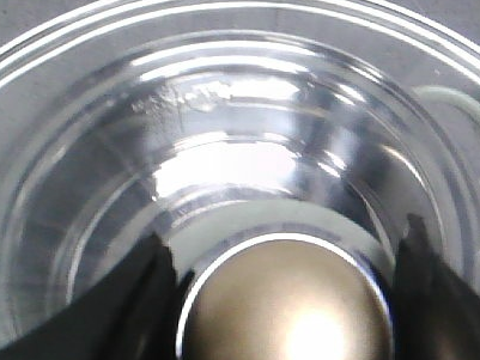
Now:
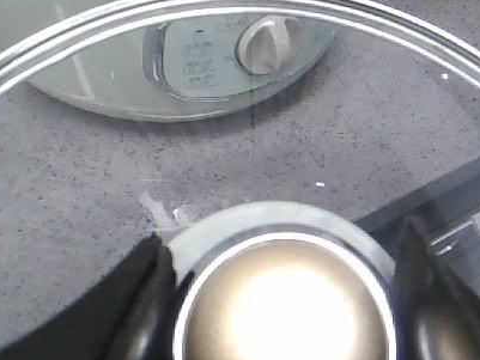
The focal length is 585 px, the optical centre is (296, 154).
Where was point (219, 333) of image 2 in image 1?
moved
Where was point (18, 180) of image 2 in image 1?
out of view
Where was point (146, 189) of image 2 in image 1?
out of view
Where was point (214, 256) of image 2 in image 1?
moved
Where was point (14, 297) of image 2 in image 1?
out of view
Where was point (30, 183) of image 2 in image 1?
out of view
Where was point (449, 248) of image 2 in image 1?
out of view
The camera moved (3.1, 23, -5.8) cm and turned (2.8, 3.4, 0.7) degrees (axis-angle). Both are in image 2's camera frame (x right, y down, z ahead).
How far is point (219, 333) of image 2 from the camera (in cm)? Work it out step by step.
Same point in image 1: it moved, so can't triangulate
Estimated depth ≈ 10.4 cm
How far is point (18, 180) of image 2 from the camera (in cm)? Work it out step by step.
Same point in image 1: out of view, so can't triangulate
Estimated depth ≈ 34.7 cm
